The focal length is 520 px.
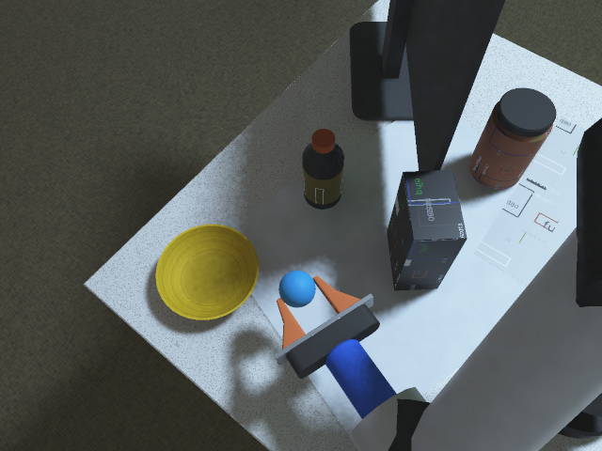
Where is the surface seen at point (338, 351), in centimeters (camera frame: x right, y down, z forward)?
(3.8, 12.9, 53.1)

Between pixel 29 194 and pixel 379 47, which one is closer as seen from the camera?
pixel 379 47

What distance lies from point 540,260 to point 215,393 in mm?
478

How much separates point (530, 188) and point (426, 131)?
0.23m

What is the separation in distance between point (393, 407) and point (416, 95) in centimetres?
43.5

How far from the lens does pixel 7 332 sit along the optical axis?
1.66m

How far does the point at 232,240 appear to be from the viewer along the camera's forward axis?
73.5 centimetres

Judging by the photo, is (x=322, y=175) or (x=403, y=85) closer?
(x=322, y=175)

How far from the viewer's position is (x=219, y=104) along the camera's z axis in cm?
206.0

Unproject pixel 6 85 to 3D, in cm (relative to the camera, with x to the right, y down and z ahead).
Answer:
(-121.1, -57.4, 213.7)

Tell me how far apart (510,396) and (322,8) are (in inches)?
86.77

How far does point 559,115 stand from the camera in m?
0.85

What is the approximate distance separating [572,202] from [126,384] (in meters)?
1.33

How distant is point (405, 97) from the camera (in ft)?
2.81

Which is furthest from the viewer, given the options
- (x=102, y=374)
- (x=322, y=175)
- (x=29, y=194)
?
(x=29, y=194)

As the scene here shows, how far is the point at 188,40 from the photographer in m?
2.22

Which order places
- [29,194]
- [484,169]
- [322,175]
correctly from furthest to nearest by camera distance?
[29,194] → [484,169] → [322,175]

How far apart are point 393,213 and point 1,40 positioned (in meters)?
2.26

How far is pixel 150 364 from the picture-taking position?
1601mm

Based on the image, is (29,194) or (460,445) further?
(29,194)

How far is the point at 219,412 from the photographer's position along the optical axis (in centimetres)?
153.1

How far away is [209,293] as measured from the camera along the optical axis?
2.350 ft

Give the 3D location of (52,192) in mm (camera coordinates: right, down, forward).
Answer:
(-907, -122, 1896)
